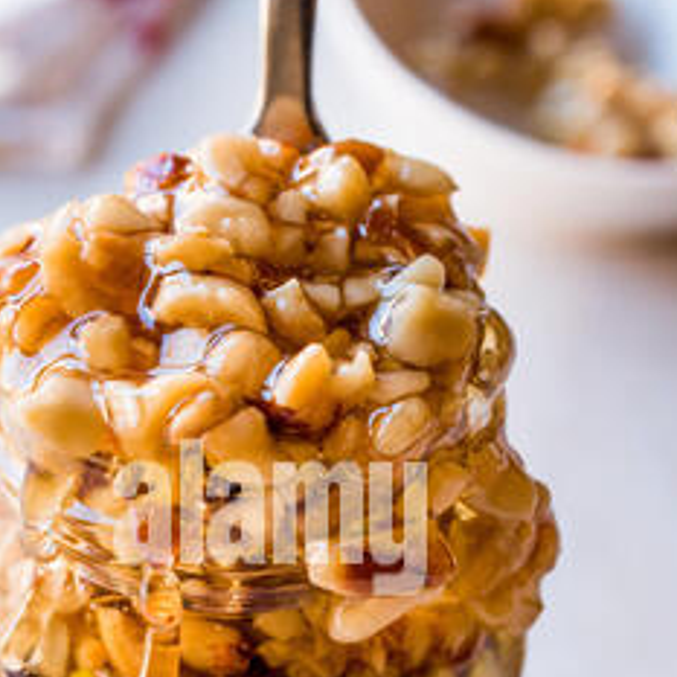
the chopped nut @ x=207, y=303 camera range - 13 inches
